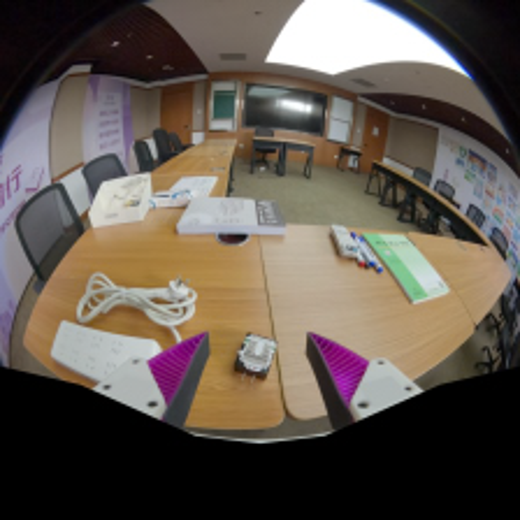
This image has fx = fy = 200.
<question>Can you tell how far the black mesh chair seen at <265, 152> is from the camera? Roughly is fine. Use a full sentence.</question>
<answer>The camera sees the black mesh chair seen at <265, 152> at a depth of 3878 mm.</answer>
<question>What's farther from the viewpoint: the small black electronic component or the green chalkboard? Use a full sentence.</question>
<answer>Between the small black electronic component and the green chalkboard, the one lying at greater depth is the green chalkboard.</answer>
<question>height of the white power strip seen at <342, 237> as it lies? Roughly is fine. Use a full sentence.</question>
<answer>The white power strip seen at <342, 237> rises 24 mm from the table.</answer>
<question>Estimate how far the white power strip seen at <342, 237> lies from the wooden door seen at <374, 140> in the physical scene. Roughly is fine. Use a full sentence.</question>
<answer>Going straight from the wooden door seen at <374, 140> to the white power strip seen at <342, 237> covers 6779 mm.</answer>
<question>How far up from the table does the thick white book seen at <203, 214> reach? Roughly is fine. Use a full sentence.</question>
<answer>As it sits, the thick white book seen at <203, 214> is 26 mm tall.</answer>
